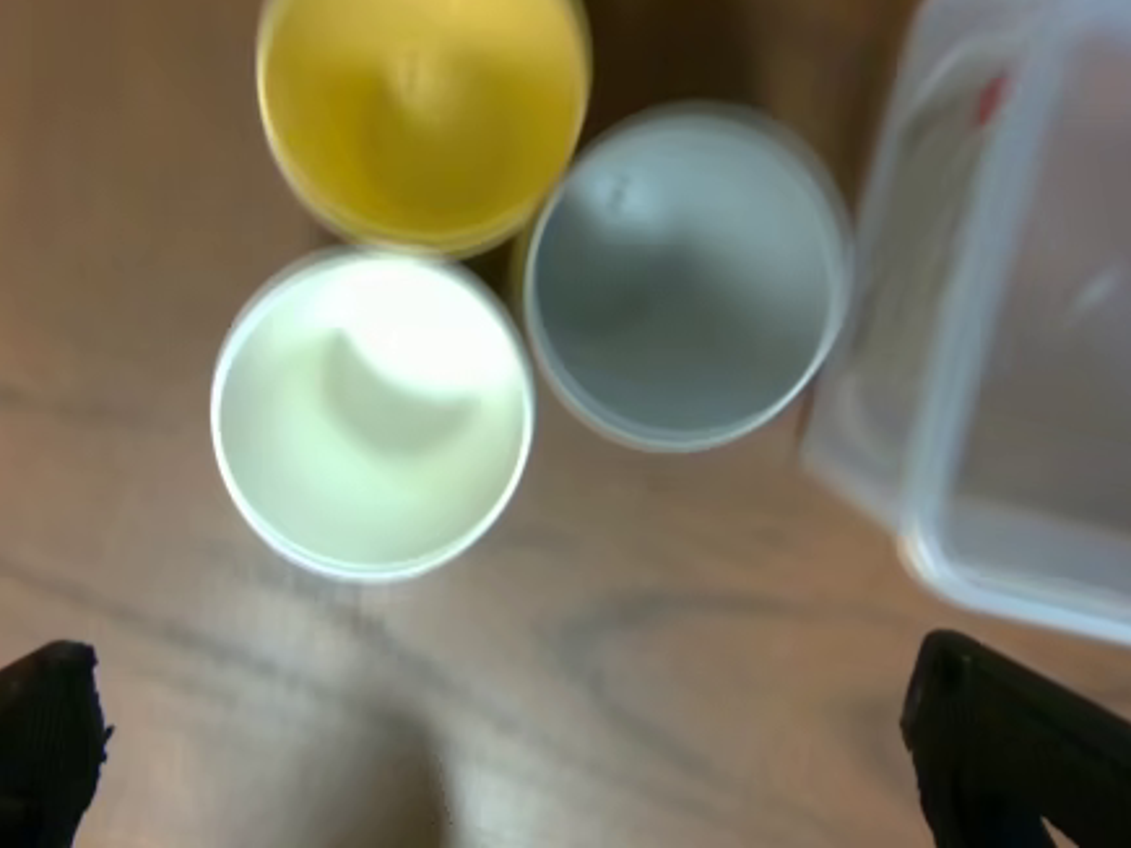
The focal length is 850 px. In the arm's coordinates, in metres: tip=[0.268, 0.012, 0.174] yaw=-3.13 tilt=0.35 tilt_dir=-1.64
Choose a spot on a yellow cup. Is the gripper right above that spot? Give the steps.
Yellow cup: at (419, 45)
Where the gripper would land: (468, 424)
Error right in the image ≈ -0.016 m
Error up in the image ≈ 0.116 m
Image right, in the arm's axes = (cos(yaw), sin(yaw)) = (cos(-3.13), sin(-3.13)) = (-1.000, -0.012)
Image up, in the arm's axes = (-sin(yaw), cos(yaw)) = (0.012, -1.000)
Move = error right × image right + error up × image up = -0.016 × (-1.000, -0.012) + 0.116 × (0.012, -1.000) = (0.017, -0.116) m
New position = tip + move = (0.268, 0.012) + (0.017, -0.116) = (0.285, -0.104) m
Distance to move = √(0.017² + (-0.116)²) = 0.117 m
Lined up (within 0.02 m)? 0.117 ≥ 0.02, so no
